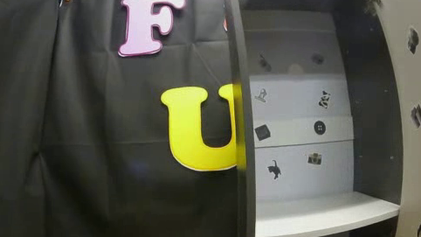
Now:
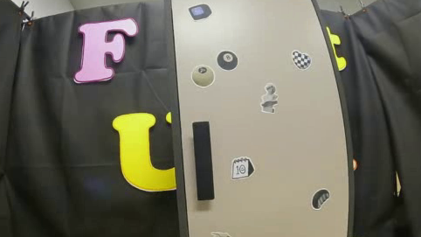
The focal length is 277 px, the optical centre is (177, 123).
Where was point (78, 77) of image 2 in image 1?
[123, 50]
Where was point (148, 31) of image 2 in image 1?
[196, 4]
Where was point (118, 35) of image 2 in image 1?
[165, 7]
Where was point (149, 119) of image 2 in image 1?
[201, 93]
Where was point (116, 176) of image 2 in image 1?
[164, 153]
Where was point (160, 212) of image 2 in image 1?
[211, 193]
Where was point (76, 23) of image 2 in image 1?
out of view
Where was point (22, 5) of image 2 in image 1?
out of view
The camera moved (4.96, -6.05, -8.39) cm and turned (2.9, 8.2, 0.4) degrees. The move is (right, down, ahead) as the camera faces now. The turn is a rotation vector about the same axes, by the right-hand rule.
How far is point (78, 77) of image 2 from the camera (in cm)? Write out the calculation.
Same point in image 1: (123, 50)
Lens distortion: too large to triangulate
Depth by eye ~ 119.6 cm
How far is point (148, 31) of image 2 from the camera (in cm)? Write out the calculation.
Same point in image 1: (196, 4)
Lens distortion: too large to triangulate
Depth by eye ~ 124.6 cm
